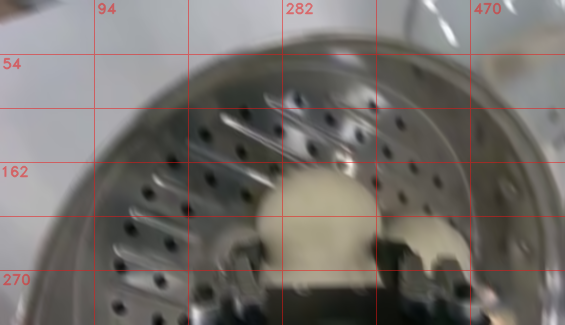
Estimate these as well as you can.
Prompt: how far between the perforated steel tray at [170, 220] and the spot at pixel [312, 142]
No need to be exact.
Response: Close to 102mm.

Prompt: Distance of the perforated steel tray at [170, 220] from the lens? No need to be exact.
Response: 240mm, roughly.

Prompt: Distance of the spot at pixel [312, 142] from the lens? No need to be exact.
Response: It's 261mm away.

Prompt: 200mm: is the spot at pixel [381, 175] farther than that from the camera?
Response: yes

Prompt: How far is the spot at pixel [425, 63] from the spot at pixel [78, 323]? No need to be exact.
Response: I'd say 230mm.

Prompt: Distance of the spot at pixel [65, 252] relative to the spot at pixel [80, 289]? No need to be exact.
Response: Looks like 35mm.

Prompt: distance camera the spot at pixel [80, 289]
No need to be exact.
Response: Somewhere near 217mm.

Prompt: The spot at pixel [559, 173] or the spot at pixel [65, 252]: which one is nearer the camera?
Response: The spot at pixel [65, 252] is in front.

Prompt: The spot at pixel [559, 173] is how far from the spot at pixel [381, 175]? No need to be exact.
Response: Roughly 384mm in a straight line.

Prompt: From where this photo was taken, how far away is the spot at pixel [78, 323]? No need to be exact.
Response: Depth: 216mm.

